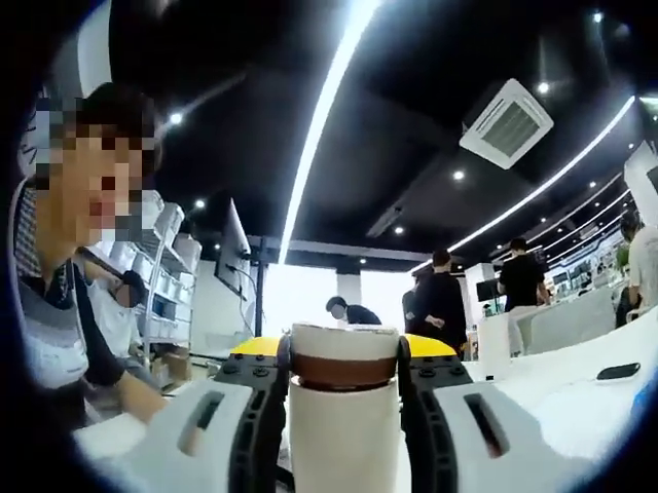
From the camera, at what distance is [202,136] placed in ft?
6.362

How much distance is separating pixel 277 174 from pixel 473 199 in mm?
3018

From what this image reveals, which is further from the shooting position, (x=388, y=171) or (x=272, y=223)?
(x=272, y=223)

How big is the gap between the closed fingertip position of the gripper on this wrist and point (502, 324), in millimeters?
634

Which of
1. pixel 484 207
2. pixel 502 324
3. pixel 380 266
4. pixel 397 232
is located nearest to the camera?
pixel 502 324

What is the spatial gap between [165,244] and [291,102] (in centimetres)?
197.3

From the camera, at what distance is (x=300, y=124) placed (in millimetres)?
2015

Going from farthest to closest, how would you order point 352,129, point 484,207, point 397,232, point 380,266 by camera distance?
point 380,266, point 397,232, point 484,207, point 352,129

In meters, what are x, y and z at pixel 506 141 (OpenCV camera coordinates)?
(1.795, -1.064, 1.649)

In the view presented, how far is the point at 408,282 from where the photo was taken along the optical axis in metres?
5.266

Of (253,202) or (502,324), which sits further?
(253,202)

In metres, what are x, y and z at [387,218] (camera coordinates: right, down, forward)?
(0.784, -0.357, 3.552)

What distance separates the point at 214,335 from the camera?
1887 mm

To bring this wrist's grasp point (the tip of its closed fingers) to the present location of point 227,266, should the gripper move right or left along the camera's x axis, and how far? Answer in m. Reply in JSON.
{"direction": "left", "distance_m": 0.472}

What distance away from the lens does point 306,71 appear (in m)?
1.487

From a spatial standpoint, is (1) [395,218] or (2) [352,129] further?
(1) [395,218]

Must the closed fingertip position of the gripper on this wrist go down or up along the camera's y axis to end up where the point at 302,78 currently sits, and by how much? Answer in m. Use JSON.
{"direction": "up", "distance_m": 1.516}

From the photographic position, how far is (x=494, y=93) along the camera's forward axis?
1429 mm

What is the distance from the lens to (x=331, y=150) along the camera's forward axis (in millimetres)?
2341

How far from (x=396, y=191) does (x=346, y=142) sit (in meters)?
1.105

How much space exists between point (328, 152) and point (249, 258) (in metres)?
1.732

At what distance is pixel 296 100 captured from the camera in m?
1.752

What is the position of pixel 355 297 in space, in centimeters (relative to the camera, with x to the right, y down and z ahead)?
(34.2, 129.5, 474.7)

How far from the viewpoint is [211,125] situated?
6.067ft

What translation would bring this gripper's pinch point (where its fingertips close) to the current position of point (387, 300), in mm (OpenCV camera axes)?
(1096, 1375, 4761)

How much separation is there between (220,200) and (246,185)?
636 millimetres

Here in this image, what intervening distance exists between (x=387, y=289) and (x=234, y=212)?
15.201 feet
